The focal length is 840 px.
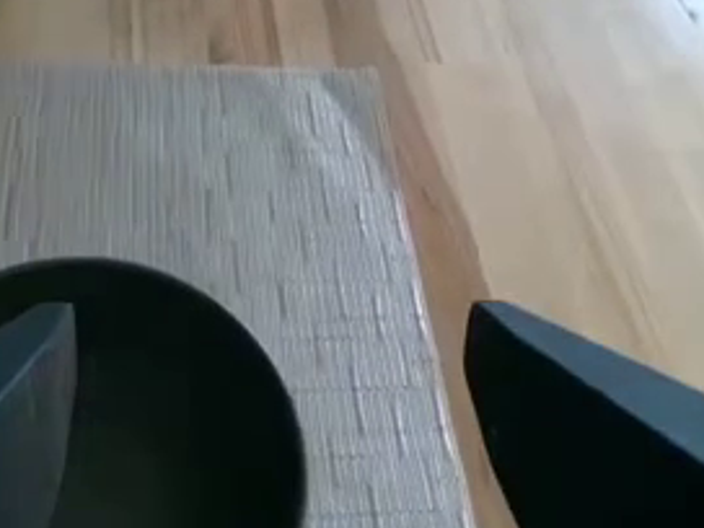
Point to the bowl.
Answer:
[86, 436]

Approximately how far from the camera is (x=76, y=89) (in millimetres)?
439

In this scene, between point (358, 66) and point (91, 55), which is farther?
point (358, 66)

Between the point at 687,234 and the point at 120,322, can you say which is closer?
the point at 120,322

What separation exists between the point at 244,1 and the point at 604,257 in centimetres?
25.7

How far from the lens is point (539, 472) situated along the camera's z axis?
9.5cm

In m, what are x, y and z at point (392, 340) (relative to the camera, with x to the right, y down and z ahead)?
(0.016, 0.035, 0.410)

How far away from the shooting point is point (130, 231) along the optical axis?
0.40 metres

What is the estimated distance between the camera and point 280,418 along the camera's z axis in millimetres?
286

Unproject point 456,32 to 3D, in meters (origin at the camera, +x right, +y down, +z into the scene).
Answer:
(0.065, -0.149, 0.544)

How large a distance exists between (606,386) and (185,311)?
0.774ft

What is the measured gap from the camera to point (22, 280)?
11.63 inches

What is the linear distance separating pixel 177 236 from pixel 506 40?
0.27 meters

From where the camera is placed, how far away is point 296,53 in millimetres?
498

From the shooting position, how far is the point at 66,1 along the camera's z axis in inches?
18.60

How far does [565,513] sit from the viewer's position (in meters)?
0.09

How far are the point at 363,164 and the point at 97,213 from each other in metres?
0.15

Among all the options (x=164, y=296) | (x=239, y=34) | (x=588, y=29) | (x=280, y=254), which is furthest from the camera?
(x=588, y=29)
